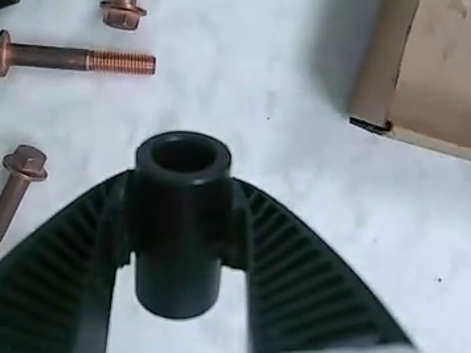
[request] real length of the black sleeve?
[reply] 4 centimetres
